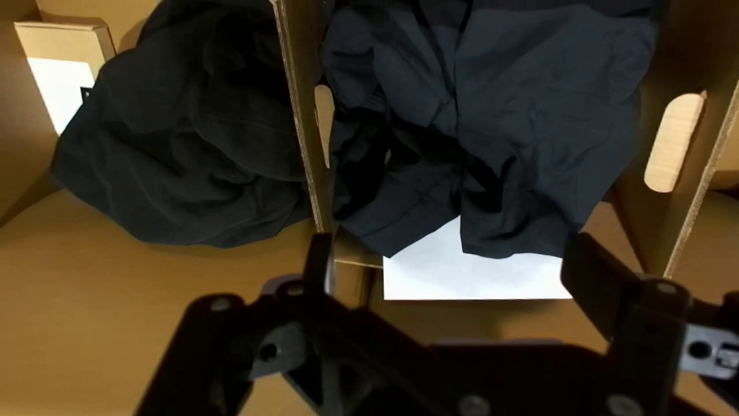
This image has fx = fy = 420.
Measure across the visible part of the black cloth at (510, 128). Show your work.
Real size ≈ 32.2 cm
Edges: (332, 128), (637, 128)
Size in the image = 637 − 332 = 305 px
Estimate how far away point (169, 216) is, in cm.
53.9
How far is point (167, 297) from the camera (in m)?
0.53
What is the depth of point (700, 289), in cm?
55.7
